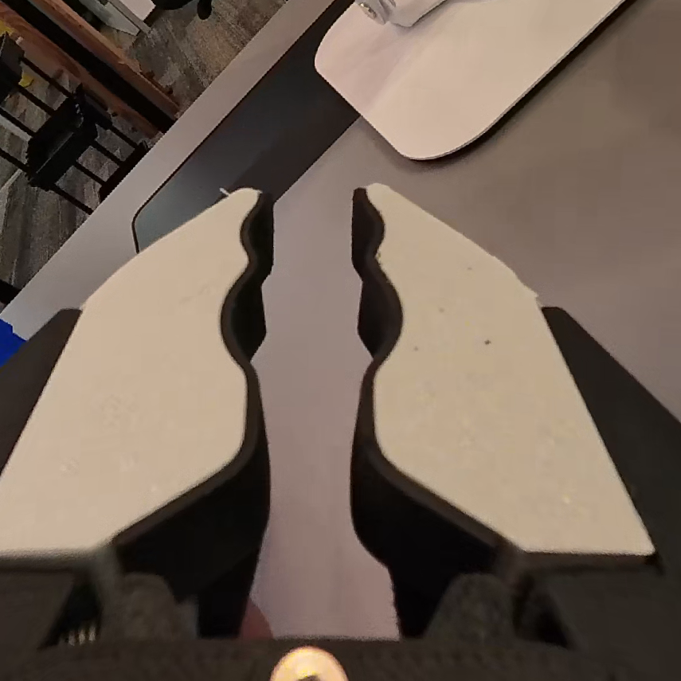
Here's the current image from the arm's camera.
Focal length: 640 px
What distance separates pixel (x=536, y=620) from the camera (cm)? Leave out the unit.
6.7

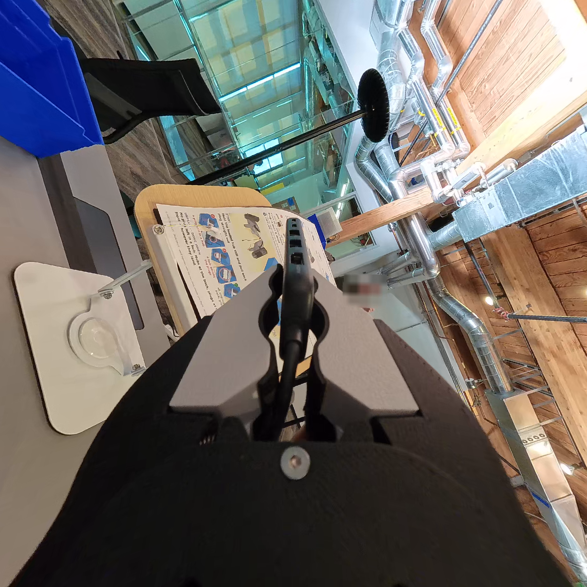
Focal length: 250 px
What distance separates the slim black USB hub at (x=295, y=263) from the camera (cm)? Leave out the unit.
10.5

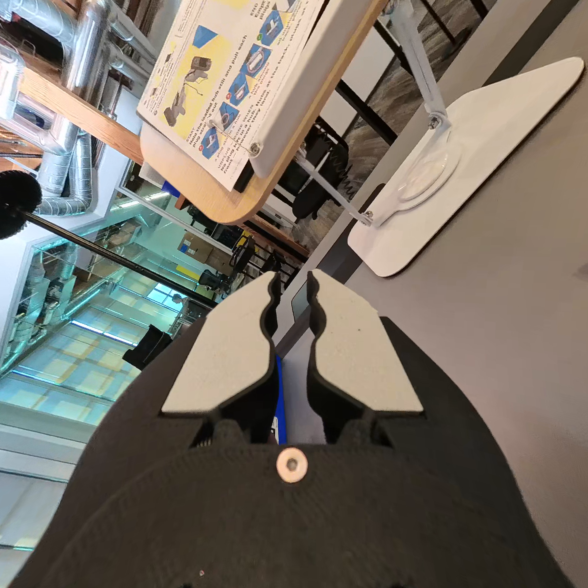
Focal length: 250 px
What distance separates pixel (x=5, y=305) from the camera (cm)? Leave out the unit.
267.1

